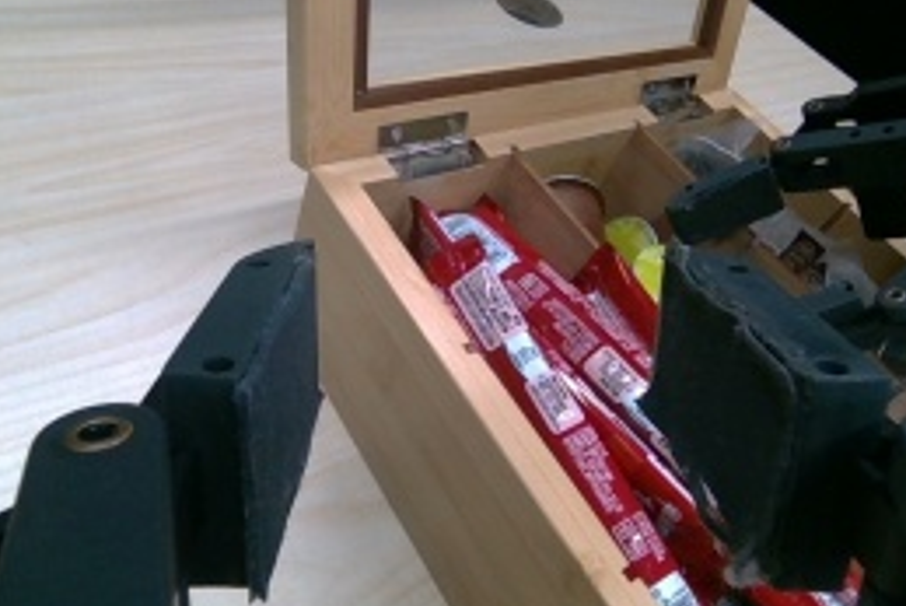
Measure the straight-line distance from the wooden box located at <418, 64> to the hinge located at <425, 145>.
A. 0.028 meters
B. 0.007 meters
C. 0.055 meters
D. 0.014 meters
Answer: A. 0.028 meters
From where this photo was taken, how far away is the hinge located at <425, 145>?
A. 0.402 meters
B. 0.269 meters
Answer: B. 0.269 meters
Is the hinge located at <425, 145> more than 0.05 meters in width?
A. No
B. Yes
Answer: A. No
